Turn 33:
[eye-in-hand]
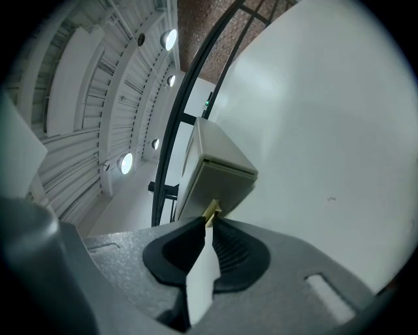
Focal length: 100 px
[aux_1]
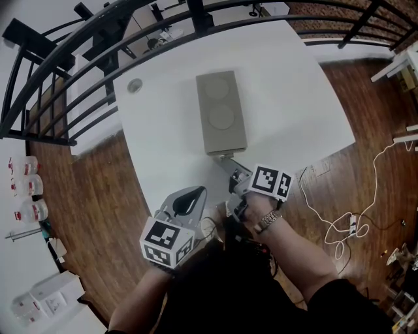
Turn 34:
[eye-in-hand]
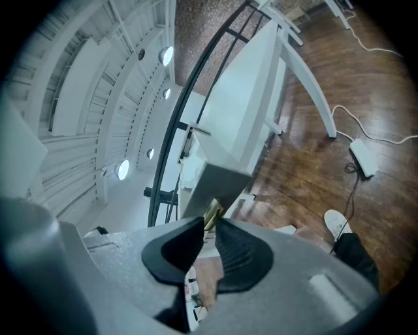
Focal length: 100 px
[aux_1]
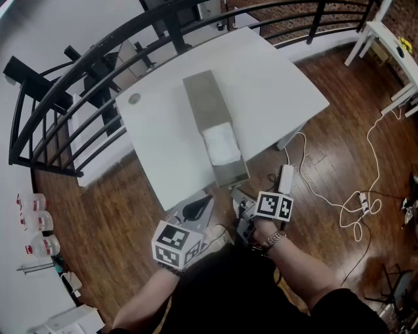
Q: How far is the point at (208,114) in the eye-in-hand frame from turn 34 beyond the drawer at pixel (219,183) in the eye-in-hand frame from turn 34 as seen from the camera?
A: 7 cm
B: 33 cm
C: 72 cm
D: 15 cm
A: B
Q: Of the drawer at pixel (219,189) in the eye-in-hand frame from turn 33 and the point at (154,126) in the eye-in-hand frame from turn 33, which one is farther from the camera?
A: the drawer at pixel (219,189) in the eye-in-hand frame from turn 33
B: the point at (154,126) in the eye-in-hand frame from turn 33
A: B
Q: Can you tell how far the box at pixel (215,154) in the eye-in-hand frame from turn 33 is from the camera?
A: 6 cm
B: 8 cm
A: B
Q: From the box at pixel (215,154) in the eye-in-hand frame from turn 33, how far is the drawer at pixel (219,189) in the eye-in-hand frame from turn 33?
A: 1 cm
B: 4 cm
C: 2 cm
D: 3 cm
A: B
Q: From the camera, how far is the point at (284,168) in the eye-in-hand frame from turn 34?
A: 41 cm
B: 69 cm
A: B
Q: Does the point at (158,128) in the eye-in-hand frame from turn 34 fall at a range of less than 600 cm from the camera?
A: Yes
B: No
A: A
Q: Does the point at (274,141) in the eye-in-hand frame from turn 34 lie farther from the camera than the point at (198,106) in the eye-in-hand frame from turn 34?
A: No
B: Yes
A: A
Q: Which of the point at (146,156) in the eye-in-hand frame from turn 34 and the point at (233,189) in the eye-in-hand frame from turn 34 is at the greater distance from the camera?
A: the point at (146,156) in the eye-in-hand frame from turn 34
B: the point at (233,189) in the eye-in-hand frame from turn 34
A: A
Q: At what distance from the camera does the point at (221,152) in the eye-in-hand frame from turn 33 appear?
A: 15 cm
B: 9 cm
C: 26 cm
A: B
